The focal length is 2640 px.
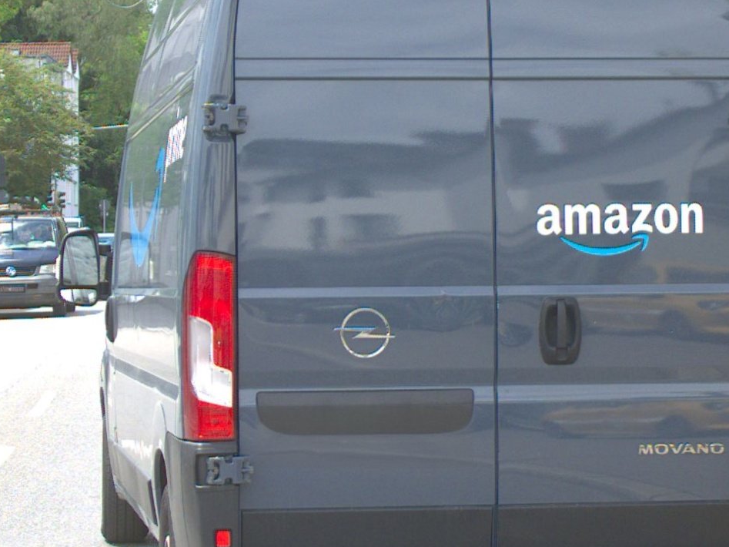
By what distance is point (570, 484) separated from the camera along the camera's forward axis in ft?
27.1

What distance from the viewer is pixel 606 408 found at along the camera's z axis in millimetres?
8275

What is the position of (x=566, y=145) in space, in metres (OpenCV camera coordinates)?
(0.63, -0.40, 8.27)

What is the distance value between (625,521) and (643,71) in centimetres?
141

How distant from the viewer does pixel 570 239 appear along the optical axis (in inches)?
325

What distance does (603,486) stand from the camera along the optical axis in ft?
27.5

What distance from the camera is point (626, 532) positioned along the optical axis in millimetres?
8313

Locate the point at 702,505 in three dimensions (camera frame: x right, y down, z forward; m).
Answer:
(1.06, 0.72, 8.32)

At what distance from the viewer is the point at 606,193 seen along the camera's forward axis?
326 inches

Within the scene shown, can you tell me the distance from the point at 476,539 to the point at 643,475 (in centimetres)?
57

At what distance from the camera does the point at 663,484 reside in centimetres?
832

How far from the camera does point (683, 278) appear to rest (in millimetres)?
8286

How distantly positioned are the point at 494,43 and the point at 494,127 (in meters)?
0.26

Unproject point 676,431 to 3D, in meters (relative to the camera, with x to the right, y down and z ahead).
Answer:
(0.98, 0.49, 8.33)

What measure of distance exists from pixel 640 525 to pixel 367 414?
0.93 meters

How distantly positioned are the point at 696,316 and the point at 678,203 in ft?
1.20

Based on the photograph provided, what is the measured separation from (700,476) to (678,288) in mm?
588

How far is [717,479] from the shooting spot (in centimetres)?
836
